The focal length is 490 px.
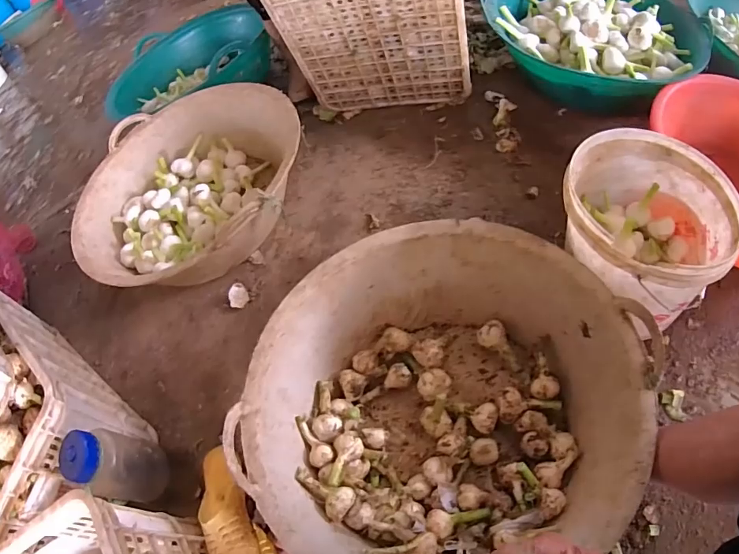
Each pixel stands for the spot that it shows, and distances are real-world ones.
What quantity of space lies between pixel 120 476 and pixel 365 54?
34.74 inches

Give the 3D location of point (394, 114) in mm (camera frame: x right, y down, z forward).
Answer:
(56, -387, 1098)

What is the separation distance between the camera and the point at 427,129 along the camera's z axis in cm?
104.9

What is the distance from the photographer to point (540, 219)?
0.86 metres

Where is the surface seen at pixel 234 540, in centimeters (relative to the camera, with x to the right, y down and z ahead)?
(-19.8, 36.6, 59.4)

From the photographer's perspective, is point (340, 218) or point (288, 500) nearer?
point (288, 500)

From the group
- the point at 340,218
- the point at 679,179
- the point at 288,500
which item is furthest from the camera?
the point at 340,218

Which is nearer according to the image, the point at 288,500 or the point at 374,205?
the point at 288,500

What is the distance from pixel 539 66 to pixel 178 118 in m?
0.83

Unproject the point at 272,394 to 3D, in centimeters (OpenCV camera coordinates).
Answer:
(-13.5, 16.0, 64.5)

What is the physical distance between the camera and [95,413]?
0.65 m

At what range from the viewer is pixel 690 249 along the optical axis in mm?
689

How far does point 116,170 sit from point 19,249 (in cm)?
44.6

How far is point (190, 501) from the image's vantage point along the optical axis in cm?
72.7

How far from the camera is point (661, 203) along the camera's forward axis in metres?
0.70

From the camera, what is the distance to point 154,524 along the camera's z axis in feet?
1.84

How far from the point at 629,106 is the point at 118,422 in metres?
1.21

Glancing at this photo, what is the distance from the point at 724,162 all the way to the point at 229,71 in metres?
1.18

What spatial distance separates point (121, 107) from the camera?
1319 millimetres

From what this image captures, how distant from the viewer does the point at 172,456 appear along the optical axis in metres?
0.77

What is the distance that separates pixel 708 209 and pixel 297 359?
2.236 feet

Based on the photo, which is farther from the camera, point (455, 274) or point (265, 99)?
point (265, 99)

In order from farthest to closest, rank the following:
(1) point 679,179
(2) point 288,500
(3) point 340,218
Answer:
1. (3) point 340,218
2. (1) point 679,179
3. (2) point 288,500
